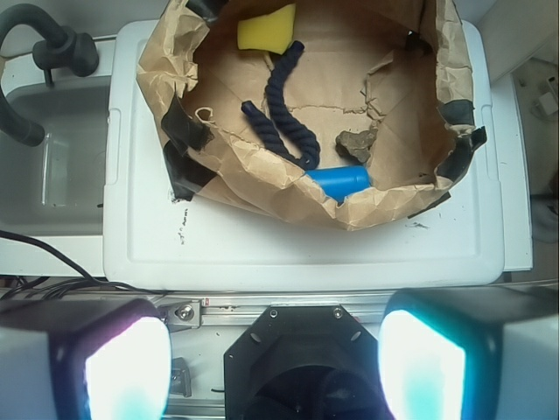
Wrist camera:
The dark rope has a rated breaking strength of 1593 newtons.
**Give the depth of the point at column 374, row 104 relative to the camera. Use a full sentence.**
Along the camera's viewing axis, the point at column 374, row 104 is 294 mm out.

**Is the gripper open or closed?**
It is open.

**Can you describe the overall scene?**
An open brown paper bag with dark tape on its edges sits on a white surface beside a grey sink and tap. Inside it are a yellow piece, a dark blue rope, a blue object and a lump that looks like a rock. Two brightly lit gripper jaws show at the bottom of the view.

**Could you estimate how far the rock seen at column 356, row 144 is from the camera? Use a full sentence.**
The depth of the rock seen at column 356, row 144 is 286 mm.

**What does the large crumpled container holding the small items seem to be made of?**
It seems to be made of brown paper.

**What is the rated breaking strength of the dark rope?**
The rope's rated breaking strength is 1593 newtons.

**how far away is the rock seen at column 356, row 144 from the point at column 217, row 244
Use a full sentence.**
Measured in 3D, the distance from the point at column 217, row 244 to the rock seen at column 356, row 144 is 169 mm.

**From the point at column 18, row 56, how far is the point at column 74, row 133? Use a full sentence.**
The estimated distance from the point at column 74, row 133 to the point at column 18, row 56 is 142 mm.

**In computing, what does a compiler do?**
A compiler translates source code into another form, usually machine code, that a computer can run.

